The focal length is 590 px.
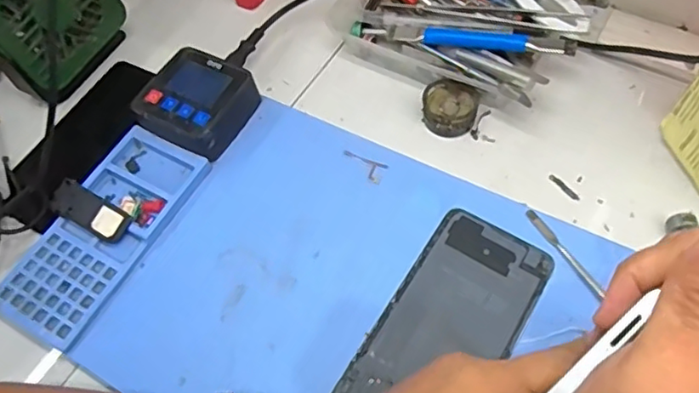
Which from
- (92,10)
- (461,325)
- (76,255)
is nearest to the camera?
(461,325)

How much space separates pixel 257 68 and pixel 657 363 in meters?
0.362

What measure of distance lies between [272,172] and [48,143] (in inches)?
7.46

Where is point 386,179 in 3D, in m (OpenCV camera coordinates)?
(0.025, -0.013, 0.413)

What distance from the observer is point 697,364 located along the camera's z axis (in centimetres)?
18.9

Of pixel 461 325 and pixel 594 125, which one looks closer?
pixel 461 325

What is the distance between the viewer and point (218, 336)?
0.367m

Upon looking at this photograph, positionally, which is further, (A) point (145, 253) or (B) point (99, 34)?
(B) point (99, 34)

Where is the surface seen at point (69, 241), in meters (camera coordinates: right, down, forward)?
(-0.186, 0.028, 0.399)

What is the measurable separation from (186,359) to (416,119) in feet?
0.751

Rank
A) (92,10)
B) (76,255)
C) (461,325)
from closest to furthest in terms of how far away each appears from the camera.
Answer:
(461,325) → (76,255) → (92,10)

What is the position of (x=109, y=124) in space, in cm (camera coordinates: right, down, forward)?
(-20.3, -6.2, 49.7)

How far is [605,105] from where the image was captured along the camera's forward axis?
43.3 centimetres

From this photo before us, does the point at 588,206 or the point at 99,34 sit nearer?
the point at 588,206

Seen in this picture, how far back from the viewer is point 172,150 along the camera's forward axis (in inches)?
17.31

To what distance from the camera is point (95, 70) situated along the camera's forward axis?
19.46 inches

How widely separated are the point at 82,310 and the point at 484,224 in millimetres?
261

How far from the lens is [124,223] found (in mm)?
396

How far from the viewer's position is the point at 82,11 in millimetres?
452

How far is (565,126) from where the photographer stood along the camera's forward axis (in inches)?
16.88

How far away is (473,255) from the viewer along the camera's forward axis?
38.0 cm

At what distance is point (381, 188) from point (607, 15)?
0.807ft

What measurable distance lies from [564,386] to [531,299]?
0.456 feet
